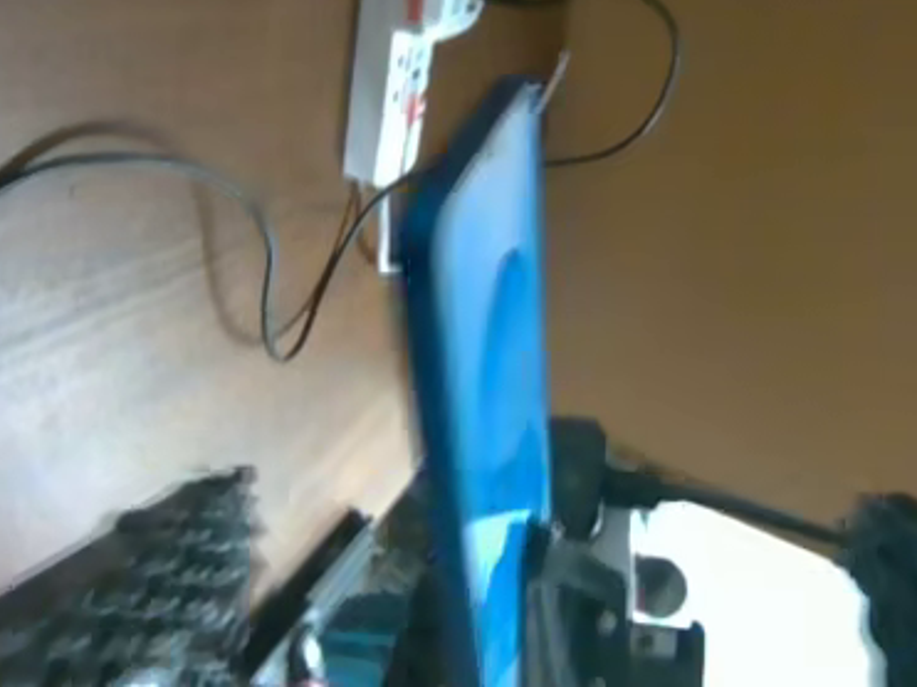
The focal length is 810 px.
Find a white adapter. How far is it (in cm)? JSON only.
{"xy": [421, 6], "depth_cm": 44.7}
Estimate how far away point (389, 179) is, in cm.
52.8
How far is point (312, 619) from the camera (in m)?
0.63
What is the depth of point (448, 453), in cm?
12.8
